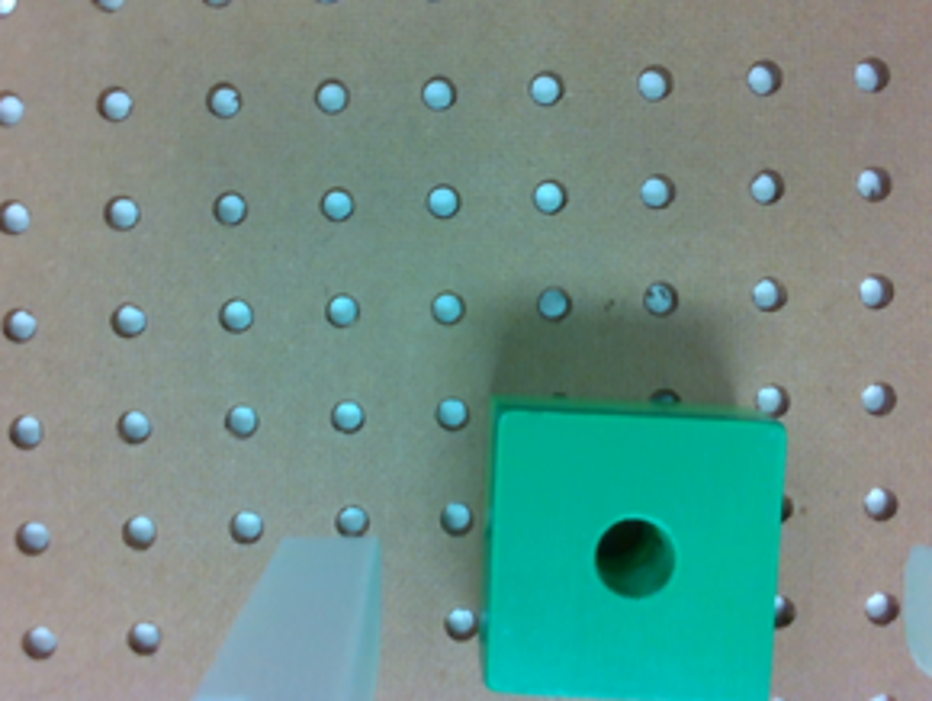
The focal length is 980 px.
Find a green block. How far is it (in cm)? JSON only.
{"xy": [631, 535], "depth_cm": 23.0}
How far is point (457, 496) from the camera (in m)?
0.236
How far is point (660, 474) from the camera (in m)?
0.205
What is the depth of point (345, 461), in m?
0.236
